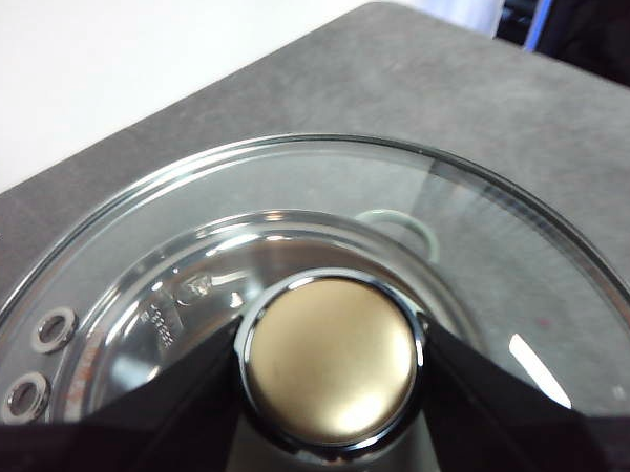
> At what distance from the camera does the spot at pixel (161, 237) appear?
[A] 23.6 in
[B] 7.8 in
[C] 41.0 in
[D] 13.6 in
B
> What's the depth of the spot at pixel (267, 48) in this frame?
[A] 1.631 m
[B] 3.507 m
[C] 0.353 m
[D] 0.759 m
D
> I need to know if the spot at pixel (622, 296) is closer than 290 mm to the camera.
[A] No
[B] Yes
B
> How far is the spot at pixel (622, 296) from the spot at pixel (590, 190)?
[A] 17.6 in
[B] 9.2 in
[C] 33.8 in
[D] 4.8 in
A
